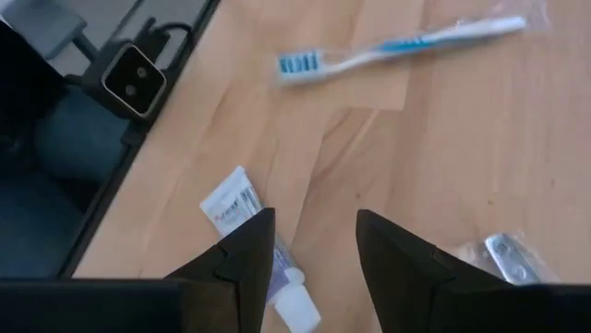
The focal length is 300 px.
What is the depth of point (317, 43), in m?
0.234
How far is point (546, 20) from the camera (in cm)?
18.5
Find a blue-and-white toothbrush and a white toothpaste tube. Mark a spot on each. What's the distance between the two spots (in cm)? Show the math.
Blue-and-white toothbrush: pixel (305, 67), depth ≈ 20.8 cm
White toothpaste tube: pixel (231, 204), depth ≈ 17.5 cm
Gap across the image ≈ 10.1 cm
Depth gap = 20.8 - 17.5 = 3.3 cm
Distance = √(gap across the image² + depth gap²) = √(10.1² + 3.3²) = 10.6 cm
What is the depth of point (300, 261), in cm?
16.4
